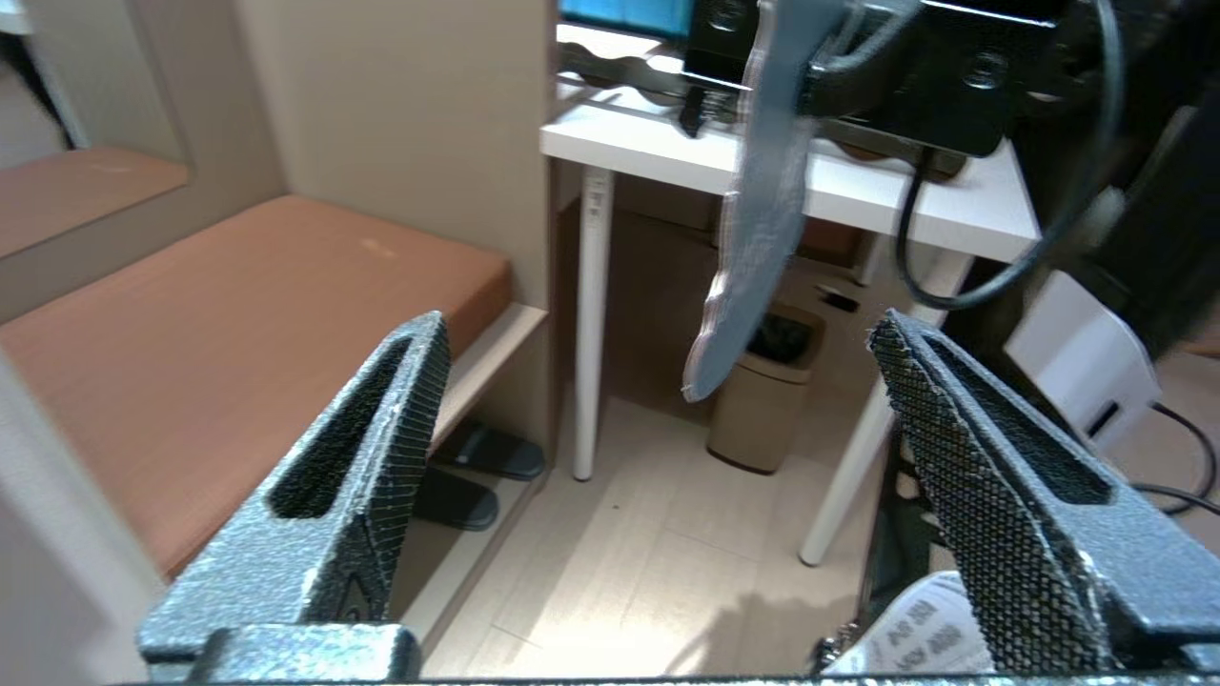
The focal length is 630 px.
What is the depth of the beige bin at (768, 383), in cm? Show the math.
Physical span: about 34.8 cm
Endpoints: (740, 467), (794, 307)
Span in pixels = sqrt((794 - 740)^2 + (467 - 307)^2) = 169 px
Depth = focal length * physical span / span in pixels = 630 * 34.8 / 169 = 129.7 cm
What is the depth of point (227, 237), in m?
0.900
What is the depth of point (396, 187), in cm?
95.7
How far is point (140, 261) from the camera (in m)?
0.838
